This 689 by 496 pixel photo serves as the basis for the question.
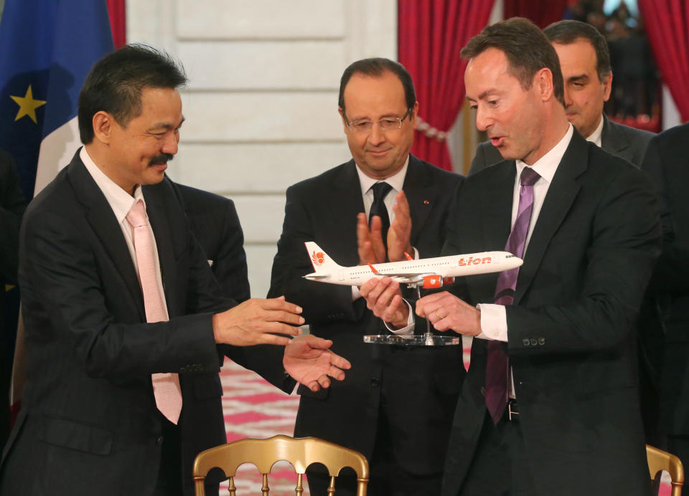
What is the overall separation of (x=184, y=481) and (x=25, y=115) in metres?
2.88

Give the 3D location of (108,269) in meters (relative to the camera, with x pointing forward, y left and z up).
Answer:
(4.58, 0.64, -0.06)

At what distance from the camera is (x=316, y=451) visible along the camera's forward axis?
5051 mm

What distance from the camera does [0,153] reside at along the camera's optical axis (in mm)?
6535

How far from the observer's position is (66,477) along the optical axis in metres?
4.36

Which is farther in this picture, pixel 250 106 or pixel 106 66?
pixel 250 106

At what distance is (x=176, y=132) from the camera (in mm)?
4910

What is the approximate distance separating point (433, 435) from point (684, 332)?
0.87 metres

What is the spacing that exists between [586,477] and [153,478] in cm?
116

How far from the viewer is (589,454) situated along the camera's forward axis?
14.1 feet

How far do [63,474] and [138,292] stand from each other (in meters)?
0.59

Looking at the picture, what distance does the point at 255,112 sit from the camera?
16094mm

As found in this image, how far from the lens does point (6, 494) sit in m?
4.59

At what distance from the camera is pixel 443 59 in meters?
16.3

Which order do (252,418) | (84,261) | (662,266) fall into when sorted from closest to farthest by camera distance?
(84,261), (662,266), (252,418)

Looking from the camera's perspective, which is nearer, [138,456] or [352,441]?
[138,456]

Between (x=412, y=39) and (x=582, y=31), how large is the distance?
9.49 metres

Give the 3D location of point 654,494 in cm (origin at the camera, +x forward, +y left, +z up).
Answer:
(535, -97, -77)

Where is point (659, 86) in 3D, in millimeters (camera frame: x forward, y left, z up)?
(22812, -4208, 2164)

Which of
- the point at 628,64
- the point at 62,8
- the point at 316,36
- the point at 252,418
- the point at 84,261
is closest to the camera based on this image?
the point at 84,261

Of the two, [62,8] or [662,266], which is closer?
[662,266]

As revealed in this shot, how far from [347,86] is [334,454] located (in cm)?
156

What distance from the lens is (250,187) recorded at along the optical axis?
1622 cm
